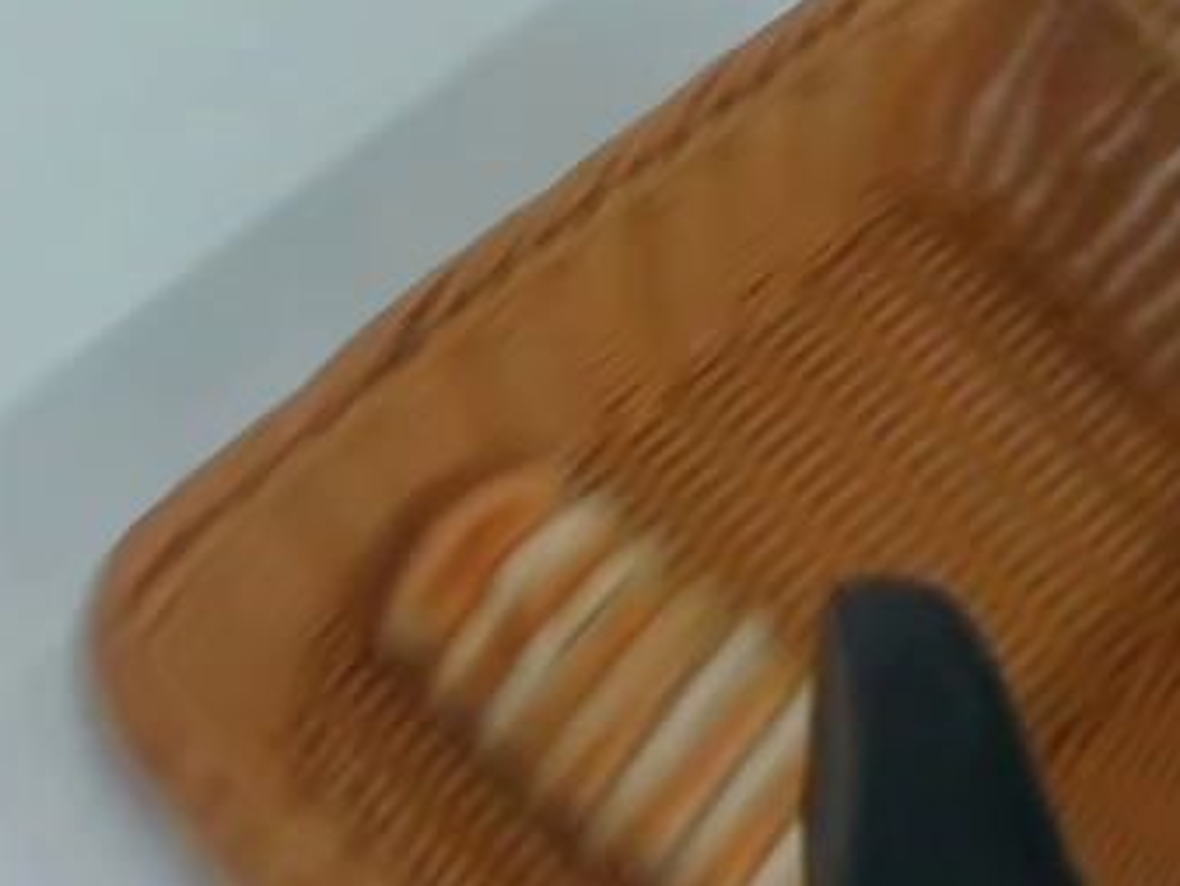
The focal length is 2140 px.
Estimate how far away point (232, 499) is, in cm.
44.3
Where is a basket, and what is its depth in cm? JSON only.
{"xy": [989, 288], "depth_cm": 54.7}
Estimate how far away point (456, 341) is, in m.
0.463
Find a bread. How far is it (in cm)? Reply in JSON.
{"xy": [646, 709], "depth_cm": 46.1}
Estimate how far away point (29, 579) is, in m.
0.513
